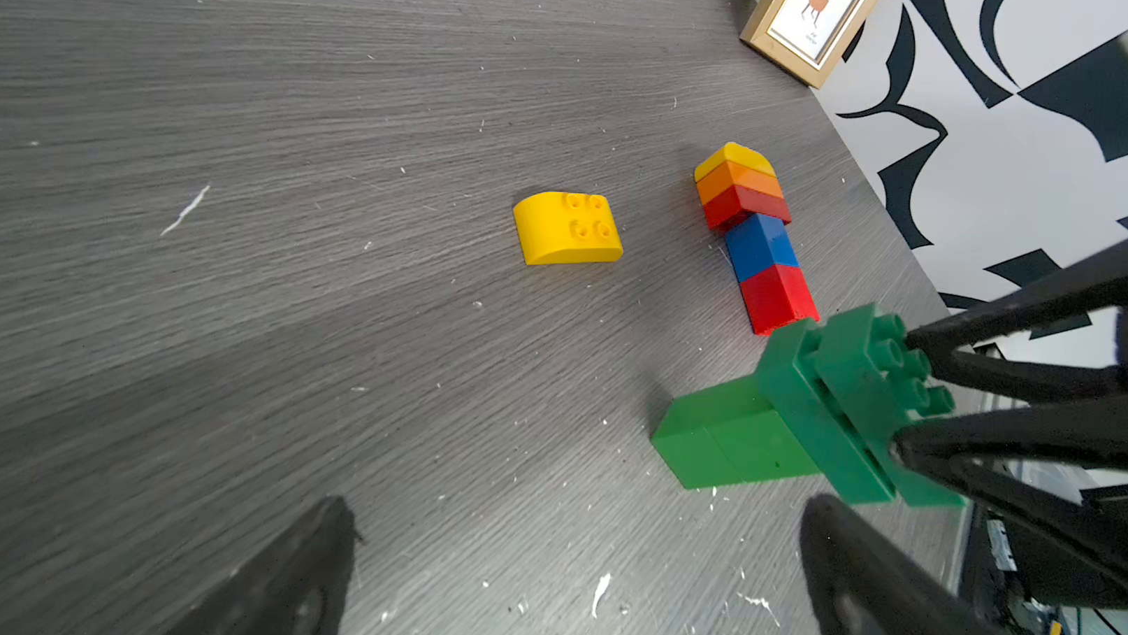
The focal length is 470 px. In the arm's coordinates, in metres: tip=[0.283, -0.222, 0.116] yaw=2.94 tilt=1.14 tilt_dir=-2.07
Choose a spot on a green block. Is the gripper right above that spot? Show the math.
Green block: at (743, 431)
Where the gripper would land: (417, 551)
Gap right in the picture: about 0.114 m
Gap up in the picture: about 0.043 m
Picture right, in the arm's axes = (cos(yaw), sin(yaw)) = (cos(2.94), sin(2.94)) = (-0.980, 0.200)
Picture up, in the arm's axes = (-sin(yaw), cos(yaw)) = (-0.200, -0.980)
Move = gap right * picture right + gap up * picture up = 0.114 * (-0.980, 0.200) + 0.043 * (-0.200, -0.980) = (-0.120, -0.019) m
Goal = tip + move = (0.283, -0.222) + (-0.120, -0.019) = (0.163, -0.241) m
Length of the move = sqrt((-0.120)^2 + (-0.019)^2) = 0.121 m
Lined up (within 0.02 m)? 0.121 >= 0.02, so no
